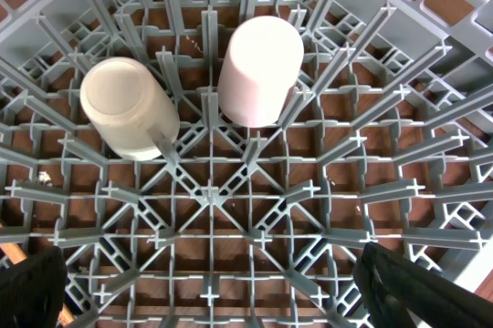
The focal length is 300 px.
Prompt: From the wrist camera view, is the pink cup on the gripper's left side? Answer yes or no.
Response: No.

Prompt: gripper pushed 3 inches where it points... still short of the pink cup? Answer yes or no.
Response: Yes.

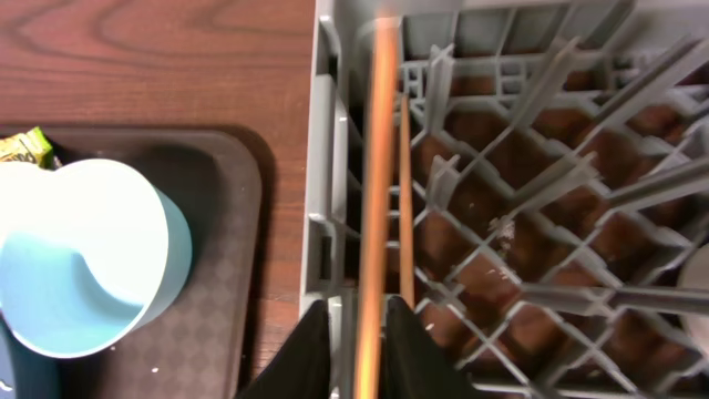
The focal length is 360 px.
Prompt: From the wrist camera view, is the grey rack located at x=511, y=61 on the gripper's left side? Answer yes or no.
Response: No.

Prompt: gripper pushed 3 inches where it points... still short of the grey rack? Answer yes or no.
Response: Yes.

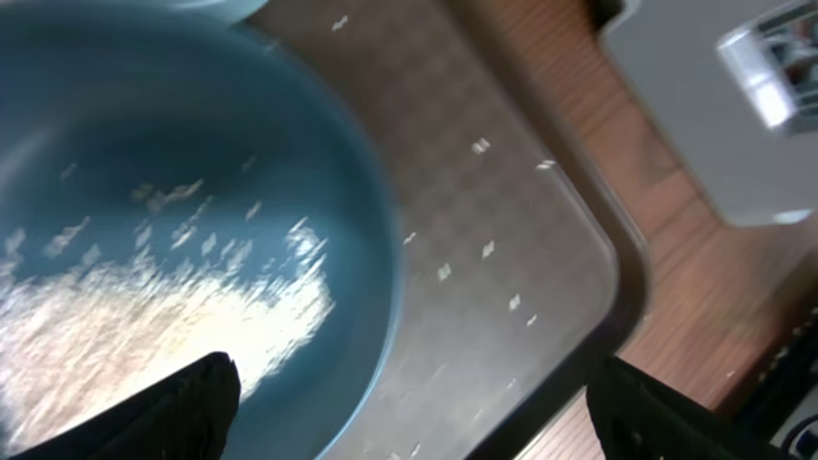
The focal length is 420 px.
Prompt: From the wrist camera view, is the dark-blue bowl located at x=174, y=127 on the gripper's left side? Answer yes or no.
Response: Yes.

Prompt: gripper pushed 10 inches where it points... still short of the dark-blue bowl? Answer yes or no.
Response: No.

